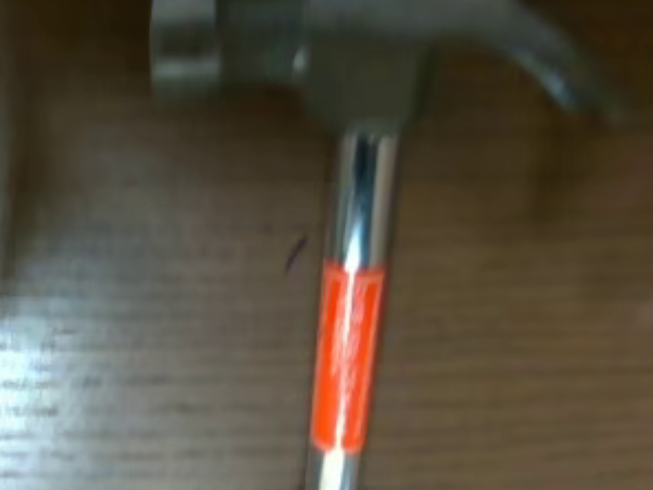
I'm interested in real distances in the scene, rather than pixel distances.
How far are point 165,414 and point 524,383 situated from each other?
0.068 m

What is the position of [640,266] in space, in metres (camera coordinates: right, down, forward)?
(0.055, 0.004, 0.135)

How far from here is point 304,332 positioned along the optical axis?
0.416 ft

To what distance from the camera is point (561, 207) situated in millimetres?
127

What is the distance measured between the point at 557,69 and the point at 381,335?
51mm

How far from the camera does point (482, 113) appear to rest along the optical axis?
0.389 feet

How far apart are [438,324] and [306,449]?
35 mm

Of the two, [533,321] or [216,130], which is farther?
[533,321]

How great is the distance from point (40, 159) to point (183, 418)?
0.054m

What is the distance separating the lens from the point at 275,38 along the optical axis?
0.094 m

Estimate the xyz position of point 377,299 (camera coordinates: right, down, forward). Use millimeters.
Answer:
(7, 9, 114)

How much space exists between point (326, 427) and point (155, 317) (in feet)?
0.115

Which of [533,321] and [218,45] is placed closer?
[218,45]

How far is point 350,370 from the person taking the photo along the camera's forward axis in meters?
0.118

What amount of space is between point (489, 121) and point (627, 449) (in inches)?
3.02

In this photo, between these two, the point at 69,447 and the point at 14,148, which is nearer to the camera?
the point at 14,148

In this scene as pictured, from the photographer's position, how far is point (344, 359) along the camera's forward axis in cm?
11.7

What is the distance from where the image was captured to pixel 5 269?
112mm

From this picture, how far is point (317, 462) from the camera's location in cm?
12.6

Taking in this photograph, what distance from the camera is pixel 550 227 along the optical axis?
0.422 ft

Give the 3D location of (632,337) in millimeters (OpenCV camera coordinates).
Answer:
(56, 17, 140)
